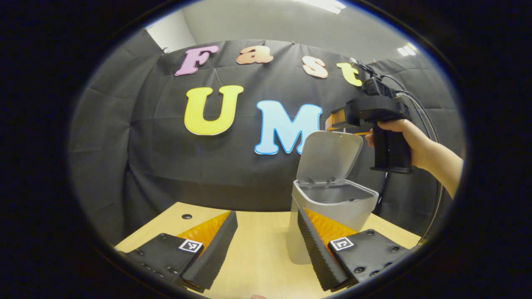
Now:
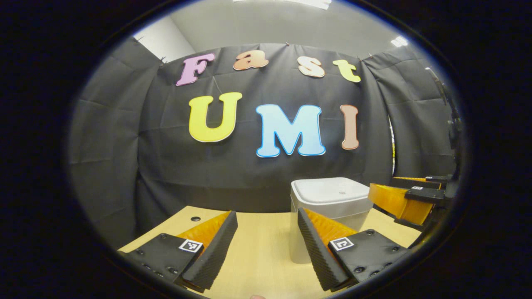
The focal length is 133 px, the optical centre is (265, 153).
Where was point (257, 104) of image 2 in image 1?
[258, 99]
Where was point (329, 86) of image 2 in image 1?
[331, 87]
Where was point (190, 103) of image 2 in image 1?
[188, 93]
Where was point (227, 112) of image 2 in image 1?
[226, 105]
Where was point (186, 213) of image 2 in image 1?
[177, 210]
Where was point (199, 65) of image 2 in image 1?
[201, 56]
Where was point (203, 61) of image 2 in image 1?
[206, 53]
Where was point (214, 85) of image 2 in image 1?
[215, 77]
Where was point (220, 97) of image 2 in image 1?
[220, 89]
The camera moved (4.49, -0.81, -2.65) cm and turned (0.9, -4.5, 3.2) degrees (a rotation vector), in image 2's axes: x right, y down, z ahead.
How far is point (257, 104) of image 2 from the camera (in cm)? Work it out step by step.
In image 1: (258, 99)
Lens distortion: too large to triangulate
Depth by eye ≈ 72.6 cm
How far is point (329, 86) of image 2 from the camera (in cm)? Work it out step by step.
In image 1: (331, 87)
Lens distortion: too large to triangulate
Depth by eye ≈ 72.1 cm
